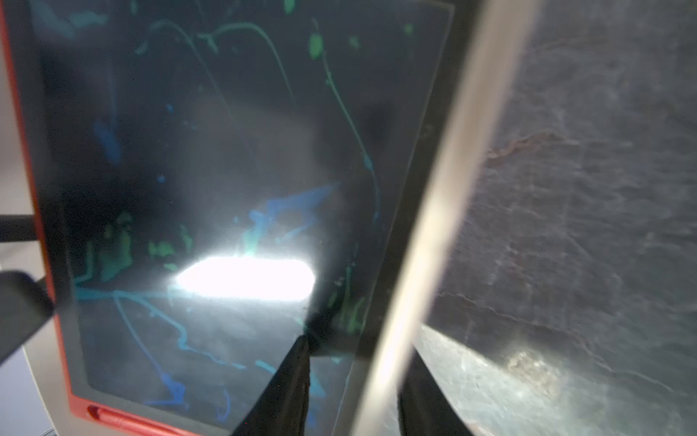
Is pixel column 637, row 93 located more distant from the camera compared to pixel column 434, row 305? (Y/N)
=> N
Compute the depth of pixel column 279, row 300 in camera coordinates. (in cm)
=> ~9.9 cm
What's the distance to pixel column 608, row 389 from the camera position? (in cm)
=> ~7.8 cm
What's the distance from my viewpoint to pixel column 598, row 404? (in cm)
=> ~8.0 cm
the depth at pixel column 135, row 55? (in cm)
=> ~7.5 cm
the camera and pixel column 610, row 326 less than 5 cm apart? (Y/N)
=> N
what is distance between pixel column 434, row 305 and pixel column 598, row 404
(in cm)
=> ~5.6 cm
